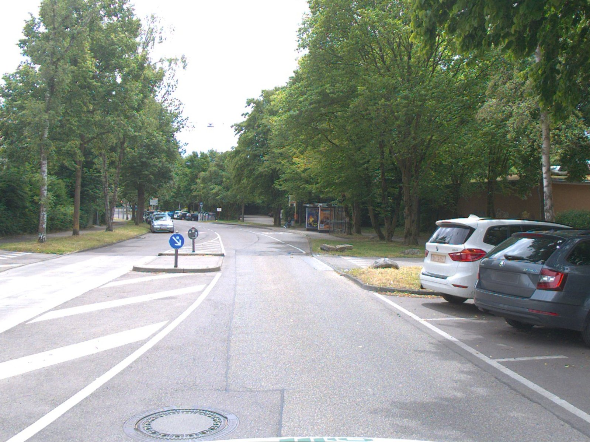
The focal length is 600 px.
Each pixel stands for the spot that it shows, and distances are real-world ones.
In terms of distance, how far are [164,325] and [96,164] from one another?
31.9m

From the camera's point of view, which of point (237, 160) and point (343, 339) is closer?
point (343, 339)

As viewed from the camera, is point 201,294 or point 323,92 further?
point 323,92

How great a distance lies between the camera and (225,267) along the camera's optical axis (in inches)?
699

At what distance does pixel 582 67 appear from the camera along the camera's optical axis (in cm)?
1299

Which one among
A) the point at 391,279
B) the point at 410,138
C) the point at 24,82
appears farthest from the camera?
the point at 410,138

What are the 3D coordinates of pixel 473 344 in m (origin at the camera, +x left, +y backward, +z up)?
(-2.25, -7.52, -1.49)

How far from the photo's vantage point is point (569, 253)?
7483 mm

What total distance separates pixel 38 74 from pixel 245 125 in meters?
50.3

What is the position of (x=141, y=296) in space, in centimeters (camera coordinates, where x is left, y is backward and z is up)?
(287, -1115, -135)

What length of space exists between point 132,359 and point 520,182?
2759 centimetres

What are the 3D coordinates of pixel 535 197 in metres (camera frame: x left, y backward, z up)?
(-13.90, -34.37, 1.29)

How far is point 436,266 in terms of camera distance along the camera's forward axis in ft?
35.3

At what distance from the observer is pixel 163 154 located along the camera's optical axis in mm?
55654

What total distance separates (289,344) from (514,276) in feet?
10.2

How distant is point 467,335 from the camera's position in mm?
8115

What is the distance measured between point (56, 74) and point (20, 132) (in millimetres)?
6486

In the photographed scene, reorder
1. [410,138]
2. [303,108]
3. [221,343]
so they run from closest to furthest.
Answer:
[221,343]
[303,108]
[410,138]

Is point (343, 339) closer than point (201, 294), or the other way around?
point (343, 339)

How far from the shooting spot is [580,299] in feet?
24.1

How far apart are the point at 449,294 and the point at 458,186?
30843 mm

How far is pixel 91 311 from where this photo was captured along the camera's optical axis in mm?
9327

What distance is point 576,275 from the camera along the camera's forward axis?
23.9 ft
